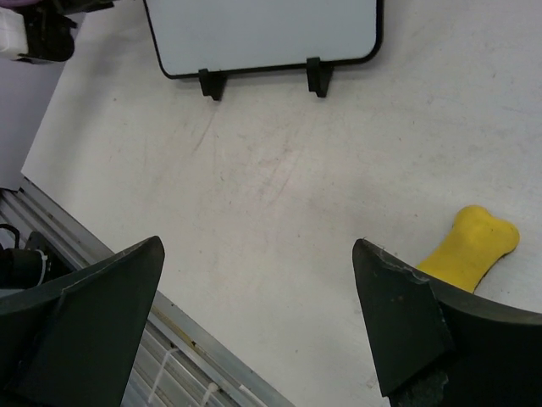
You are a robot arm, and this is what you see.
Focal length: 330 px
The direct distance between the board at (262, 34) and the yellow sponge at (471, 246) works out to 274 mm.
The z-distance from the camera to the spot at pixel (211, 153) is 405 mm.
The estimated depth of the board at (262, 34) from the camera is 336 mm.
